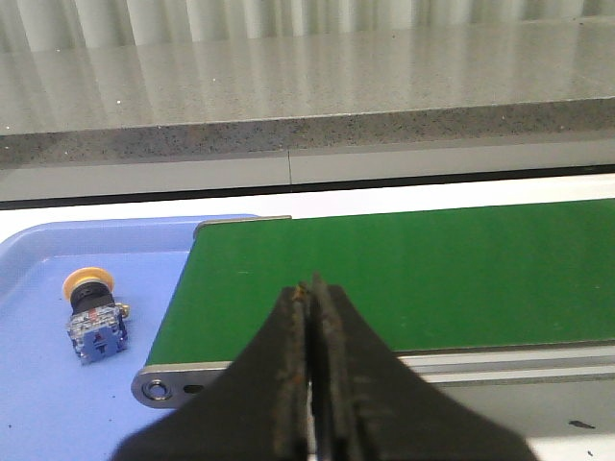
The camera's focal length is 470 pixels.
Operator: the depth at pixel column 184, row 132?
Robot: About 52 cm.
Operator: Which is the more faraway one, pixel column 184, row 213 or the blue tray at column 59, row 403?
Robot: Pixel column 184, row 213 is more distant.
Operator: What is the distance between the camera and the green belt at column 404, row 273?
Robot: Its depth is about 31 cm.
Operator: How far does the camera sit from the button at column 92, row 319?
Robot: Around 34 cm.
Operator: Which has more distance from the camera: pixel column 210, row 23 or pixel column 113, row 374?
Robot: Pixel column 210, row 23 is deeper.
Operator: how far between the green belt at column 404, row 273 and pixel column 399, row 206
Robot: Just about 22 cm.
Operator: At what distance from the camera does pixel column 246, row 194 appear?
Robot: Estimated at 57 cm.
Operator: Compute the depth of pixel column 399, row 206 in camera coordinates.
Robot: Estimated at 52 cm.
